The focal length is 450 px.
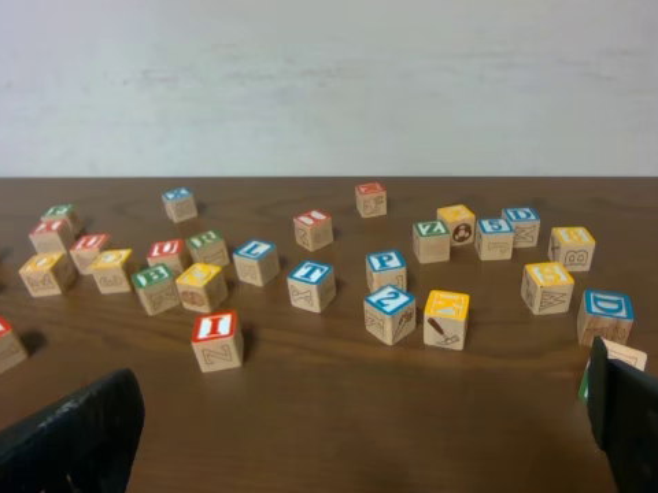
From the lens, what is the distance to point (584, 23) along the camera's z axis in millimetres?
479

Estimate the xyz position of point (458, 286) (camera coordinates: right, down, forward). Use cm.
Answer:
(11.7, 3.6, 39.3)

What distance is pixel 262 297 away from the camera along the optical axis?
40.8 centimetres

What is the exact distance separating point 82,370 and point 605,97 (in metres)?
0.611

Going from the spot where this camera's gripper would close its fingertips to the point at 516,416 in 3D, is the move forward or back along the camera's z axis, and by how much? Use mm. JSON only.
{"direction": "forward", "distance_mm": 180}

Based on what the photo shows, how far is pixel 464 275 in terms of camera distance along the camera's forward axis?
40.6cm

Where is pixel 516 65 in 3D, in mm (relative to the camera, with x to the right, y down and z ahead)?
(224, -218, 515)

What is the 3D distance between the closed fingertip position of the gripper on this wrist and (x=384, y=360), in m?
0.240

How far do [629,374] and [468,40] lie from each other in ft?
1.710

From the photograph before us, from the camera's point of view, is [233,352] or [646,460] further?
[233,352]

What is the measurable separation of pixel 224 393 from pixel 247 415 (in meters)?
0.027

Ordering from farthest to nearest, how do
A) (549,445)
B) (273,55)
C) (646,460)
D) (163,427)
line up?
(273,55)
(163,427)
(549,445)
(646,460)

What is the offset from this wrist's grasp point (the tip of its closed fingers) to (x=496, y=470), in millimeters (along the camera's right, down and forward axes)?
(89, 94, 152)

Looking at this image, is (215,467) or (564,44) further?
(564,44)

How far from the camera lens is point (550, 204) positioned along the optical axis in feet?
1.666

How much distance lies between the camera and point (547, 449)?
25.4 cm

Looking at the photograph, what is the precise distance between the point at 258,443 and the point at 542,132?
0.492m

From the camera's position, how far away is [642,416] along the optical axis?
0.075 meters

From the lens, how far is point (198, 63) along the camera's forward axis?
1.965ft

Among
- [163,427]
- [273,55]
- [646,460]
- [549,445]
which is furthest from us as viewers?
[273,55]

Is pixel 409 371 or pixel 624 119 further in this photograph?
pixel 624 119

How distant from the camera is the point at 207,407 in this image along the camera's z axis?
31.1 cm

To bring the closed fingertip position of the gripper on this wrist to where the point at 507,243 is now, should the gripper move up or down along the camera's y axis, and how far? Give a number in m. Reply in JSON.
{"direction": "up", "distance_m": 0.038}

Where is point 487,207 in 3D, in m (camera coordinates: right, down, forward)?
(0.188, -0.046, 0.515)

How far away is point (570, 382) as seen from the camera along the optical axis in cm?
29.2

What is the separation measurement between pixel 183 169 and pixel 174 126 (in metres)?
0.065

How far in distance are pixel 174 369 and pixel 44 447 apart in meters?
0.292
